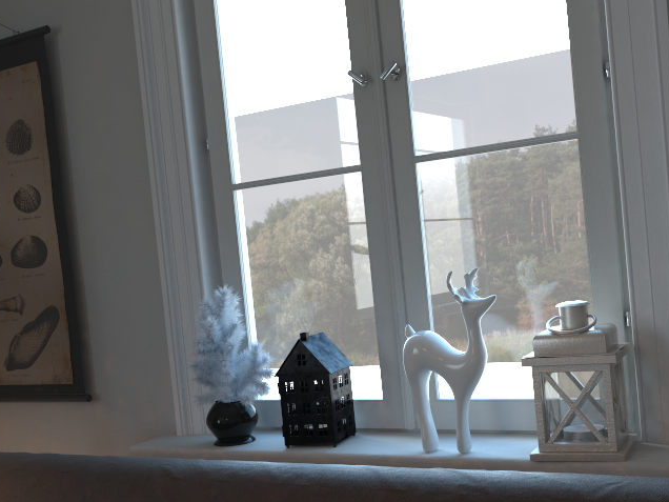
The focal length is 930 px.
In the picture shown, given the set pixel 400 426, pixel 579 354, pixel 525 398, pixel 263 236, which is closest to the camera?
pixel 579 354

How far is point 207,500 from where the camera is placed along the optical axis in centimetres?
187

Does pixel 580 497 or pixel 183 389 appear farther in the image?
pixel 183 389

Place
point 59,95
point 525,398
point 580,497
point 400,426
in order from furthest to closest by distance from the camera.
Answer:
point 59,95 → point 400,426 → point 525,398 → point 580,497

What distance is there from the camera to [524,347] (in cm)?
218

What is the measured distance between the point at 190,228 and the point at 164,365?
0.42 m

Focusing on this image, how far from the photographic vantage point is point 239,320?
244cm

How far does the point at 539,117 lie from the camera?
2.14 meters

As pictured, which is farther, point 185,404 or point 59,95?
point 59,95

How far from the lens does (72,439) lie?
9.64 ft

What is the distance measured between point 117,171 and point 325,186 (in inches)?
27.6

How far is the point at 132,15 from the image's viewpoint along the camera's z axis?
271cm

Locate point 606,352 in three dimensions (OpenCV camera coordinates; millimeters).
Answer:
(550, 204, 1867)

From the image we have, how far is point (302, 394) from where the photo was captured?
7.50 feet

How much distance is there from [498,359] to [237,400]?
0.69 metres

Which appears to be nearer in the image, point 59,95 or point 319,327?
point 319,327

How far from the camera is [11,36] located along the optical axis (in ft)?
9.56

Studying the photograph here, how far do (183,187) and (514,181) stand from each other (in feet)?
3.14

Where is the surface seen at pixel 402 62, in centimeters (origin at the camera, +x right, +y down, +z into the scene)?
(17, -46, 231)

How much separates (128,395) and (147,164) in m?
0.69

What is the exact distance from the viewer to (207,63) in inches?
103

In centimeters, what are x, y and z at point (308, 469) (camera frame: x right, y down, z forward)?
(-5, 43, 183)

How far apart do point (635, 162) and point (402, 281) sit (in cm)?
65
